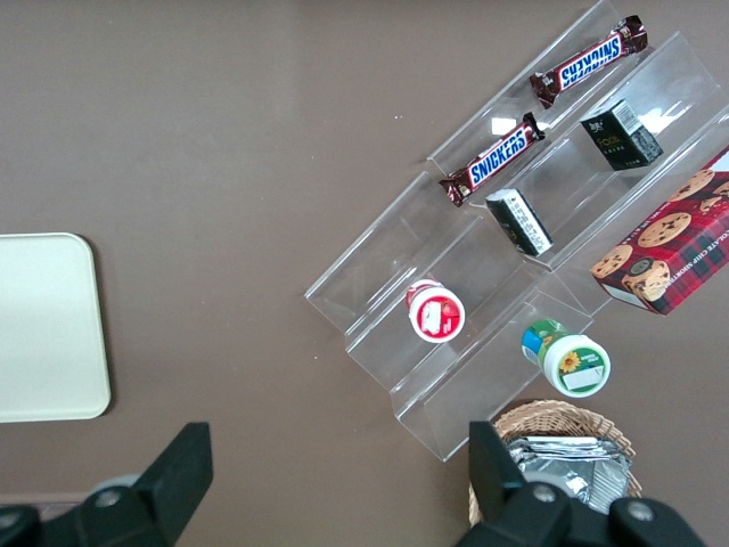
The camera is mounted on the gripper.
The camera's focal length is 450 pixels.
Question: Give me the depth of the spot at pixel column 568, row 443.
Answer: 23.2 in.

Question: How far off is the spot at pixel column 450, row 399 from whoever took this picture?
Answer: 21.1 in.

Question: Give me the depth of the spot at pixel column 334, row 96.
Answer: 22.7 in.

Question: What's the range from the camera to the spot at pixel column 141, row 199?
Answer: 23.2 in.

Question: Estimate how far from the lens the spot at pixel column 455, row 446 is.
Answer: 20.7 in.

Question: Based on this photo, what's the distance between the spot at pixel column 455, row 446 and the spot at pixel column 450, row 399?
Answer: 2.0 in.

